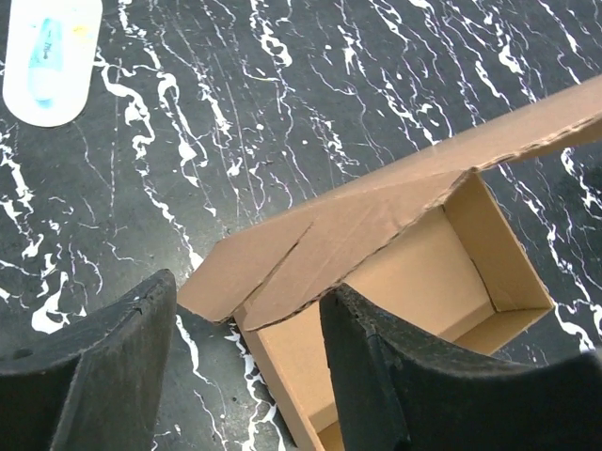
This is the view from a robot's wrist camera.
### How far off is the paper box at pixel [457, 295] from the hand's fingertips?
Estimated at 34.4 centimetres.

